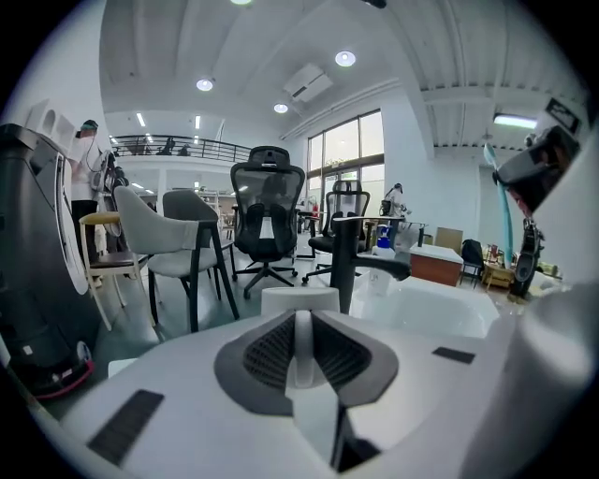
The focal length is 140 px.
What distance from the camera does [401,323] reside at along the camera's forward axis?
0.998 ft

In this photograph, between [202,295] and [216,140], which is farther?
[216,140]

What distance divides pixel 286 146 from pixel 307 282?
6.76 metres

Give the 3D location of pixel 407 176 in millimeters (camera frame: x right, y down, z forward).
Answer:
(2666, -1591, 2851)

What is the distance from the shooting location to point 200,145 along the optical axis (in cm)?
419.3

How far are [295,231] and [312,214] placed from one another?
102.8 cm

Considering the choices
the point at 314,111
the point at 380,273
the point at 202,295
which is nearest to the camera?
the point at 380,273

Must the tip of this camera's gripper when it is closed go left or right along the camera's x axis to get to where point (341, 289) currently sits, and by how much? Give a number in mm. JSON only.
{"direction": "right", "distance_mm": 58}

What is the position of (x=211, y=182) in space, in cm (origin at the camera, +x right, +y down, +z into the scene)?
(-350.2, -227.2, 484.9)

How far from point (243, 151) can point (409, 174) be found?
6040 mm

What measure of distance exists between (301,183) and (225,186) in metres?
5.38

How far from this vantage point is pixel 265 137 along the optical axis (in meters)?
5.39

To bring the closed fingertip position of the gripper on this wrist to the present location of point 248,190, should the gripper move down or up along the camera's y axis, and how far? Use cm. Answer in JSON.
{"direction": "up", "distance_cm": 40.4}

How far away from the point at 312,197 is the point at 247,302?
5110 mm

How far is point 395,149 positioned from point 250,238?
423.8 cm

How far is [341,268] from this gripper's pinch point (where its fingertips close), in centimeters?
12.1

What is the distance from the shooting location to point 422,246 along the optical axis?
109.1 centimetres

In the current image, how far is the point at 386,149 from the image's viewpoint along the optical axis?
3.15 metres

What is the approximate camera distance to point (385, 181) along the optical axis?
3.30m

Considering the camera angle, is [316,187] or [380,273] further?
[316,187]

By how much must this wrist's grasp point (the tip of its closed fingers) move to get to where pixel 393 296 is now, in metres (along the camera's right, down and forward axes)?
(0.236, 0.094, 0.208)

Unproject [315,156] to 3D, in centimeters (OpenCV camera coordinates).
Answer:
(64.0, -346.9, 535.2)

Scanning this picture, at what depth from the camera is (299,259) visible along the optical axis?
2.23m

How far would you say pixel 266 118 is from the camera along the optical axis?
4.94m

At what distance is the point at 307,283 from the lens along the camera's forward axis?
4.496ft

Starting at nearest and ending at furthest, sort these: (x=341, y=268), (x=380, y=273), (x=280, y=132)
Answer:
(x=341, y=268)
(x=380, y=273)
(x=280, y=132)

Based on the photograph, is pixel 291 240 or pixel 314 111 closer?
pixel 291 240
